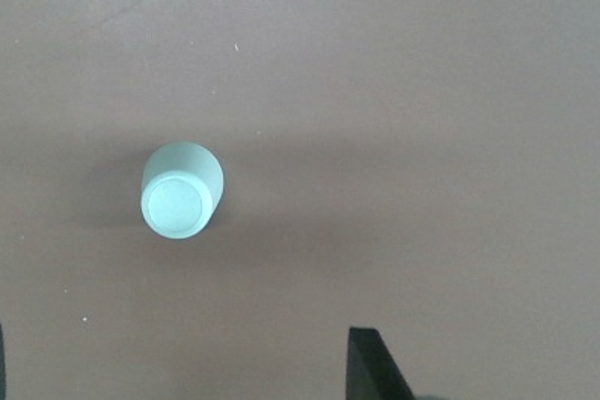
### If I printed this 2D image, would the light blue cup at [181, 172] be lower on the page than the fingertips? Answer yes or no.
No

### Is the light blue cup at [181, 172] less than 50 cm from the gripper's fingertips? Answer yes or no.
Yes

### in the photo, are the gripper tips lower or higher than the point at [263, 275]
Lower

